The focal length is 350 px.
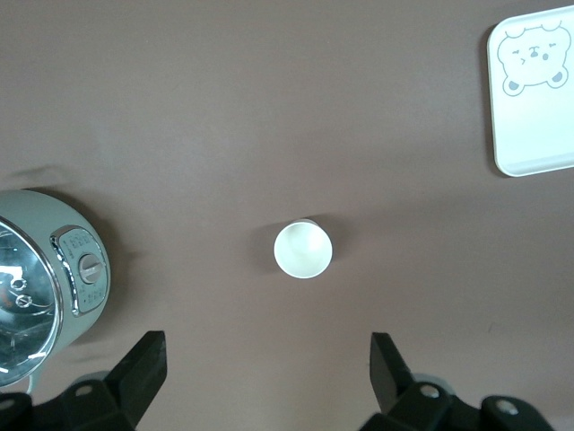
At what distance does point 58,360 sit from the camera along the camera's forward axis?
1.914 feet

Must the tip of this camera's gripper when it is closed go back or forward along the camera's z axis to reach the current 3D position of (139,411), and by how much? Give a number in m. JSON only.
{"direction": "back", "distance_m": 0.040}

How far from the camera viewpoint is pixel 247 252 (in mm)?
549

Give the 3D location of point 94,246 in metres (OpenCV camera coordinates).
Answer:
(-0.277, 0.038, 0.490)

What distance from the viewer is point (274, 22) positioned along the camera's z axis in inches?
19.21

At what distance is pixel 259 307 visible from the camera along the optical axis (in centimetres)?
56.5

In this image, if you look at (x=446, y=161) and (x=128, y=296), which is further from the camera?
(x=128, y=296)

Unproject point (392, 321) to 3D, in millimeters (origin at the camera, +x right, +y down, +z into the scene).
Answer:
(168, 168, 568)

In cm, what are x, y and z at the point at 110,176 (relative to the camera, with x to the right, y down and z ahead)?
(-27.4, -6.6, 52.8)

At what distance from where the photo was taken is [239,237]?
545mm

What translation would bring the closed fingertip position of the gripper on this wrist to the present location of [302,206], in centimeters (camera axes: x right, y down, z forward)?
(3.0, -8.1, 37.1)

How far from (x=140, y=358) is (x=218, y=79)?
45.6 centimetres

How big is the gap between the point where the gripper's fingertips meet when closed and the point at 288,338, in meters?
0.432

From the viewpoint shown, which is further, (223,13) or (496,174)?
(496,174)

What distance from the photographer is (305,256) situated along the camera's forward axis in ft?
1.740

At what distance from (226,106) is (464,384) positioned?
0.599 meters

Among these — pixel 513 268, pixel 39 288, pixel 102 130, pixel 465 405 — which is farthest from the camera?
pixel 513 268

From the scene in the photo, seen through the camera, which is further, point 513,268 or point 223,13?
point 513,268

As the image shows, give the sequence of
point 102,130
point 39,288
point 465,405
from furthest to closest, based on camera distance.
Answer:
point 102,130, point 39,288, point 465,405

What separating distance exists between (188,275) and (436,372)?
44.4cm

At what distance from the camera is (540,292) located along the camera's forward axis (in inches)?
21.98

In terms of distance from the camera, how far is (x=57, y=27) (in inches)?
19.29

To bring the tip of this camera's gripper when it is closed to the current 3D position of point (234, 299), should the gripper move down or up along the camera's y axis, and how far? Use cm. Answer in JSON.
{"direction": "down", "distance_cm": 6.7}

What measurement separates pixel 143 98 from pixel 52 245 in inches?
9.40

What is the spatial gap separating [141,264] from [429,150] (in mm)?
480

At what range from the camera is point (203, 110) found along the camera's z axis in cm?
51.0

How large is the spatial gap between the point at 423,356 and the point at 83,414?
58.8 cm
